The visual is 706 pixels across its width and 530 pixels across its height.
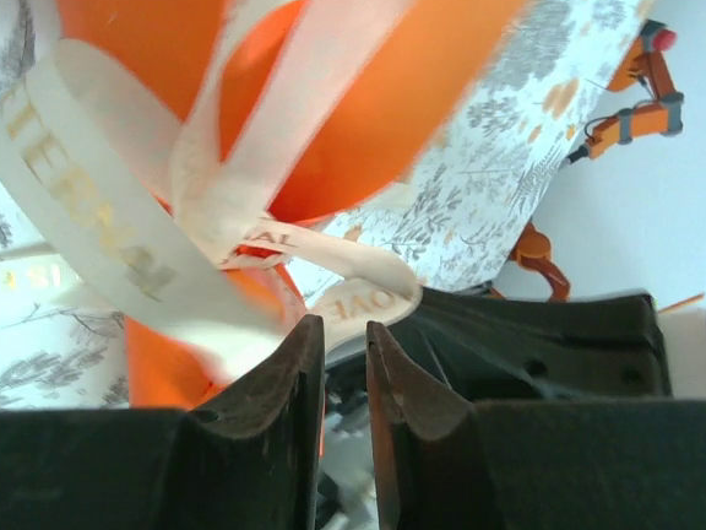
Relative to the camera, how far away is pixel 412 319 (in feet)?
0.625

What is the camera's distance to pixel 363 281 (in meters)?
0.184

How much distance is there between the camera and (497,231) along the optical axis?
1.969 ft

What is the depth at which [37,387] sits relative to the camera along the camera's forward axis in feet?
0.734

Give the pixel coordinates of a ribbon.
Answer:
(101, 217)

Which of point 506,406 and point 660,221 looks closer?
point 506,406

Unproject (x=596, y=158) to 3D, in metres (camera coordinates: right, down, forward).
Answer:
(0.344, -0.150, 0.685)

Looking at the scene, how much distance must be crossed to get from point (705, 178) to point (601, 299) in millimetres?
558

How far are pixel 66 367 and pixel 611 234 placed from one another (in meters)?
0.685

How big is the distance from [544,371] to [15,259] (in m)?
0.210

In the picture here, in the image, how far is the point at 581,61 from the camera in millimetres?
500

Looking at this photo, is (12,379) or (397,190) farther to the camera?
(397,190)

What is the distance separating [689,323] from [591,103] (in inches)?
19.41

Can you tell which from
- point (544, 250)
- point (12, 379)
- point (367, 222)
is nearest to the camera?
point (12, 379)

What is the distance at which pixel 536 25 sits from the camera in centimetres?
38.6

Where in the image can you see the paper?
(357, 108)

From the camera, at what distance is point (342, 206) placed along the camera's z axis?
0.170 m

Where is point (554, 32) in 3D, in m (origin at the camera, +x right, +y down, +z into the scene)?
(0.174, -0.201, 0.417)

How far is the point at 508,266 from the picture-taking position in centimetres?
77.4
